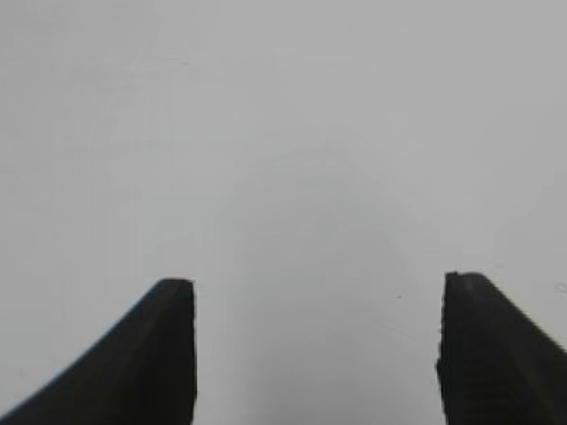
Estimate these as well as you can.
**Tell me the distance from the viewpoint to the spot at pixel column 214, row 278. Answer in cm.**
38.7 cm.

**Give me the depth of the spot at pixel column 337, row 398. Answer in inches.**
13.8 in.

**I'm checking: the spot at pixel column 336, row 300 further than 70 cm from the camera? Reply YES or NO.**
NO.

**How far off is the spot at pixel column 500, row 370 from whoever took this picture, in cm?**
9.0 cm.

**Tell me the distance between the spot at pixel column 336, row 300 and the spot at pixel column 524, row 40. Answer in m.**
0.257 m.

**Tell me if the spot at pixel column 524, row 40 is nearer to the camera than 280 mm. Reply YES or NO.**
NO.

